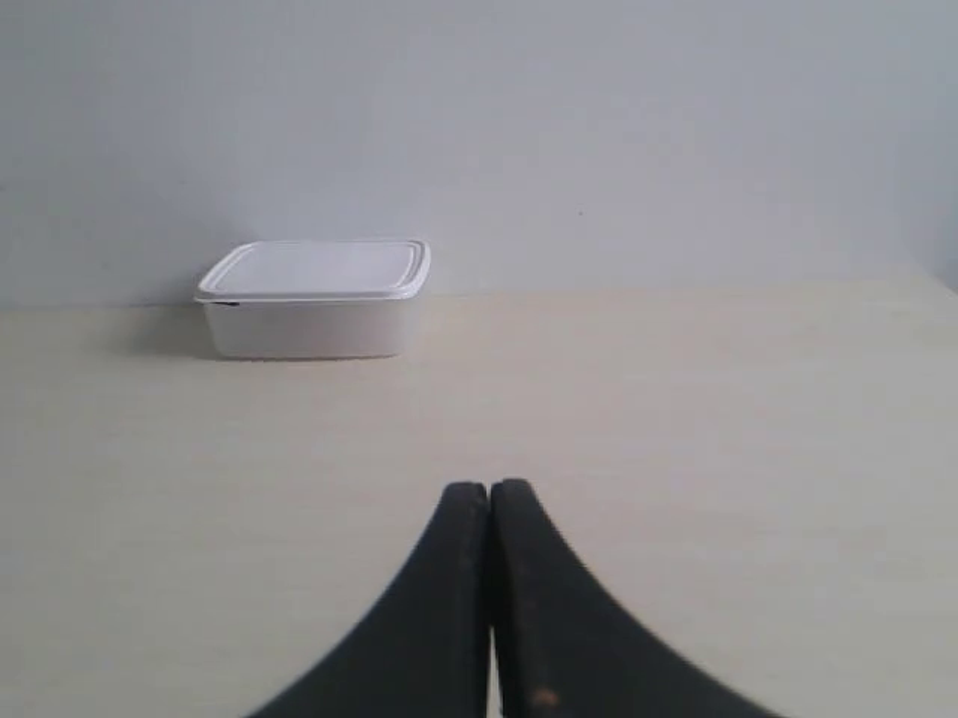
(1) Along its longest axis, how long is the container at (x=280, y=299)?
Solution: 7.0 inches
(2) What distance separates the container at (x=280, y=299) from the camera?
Solution: 23.2 inches
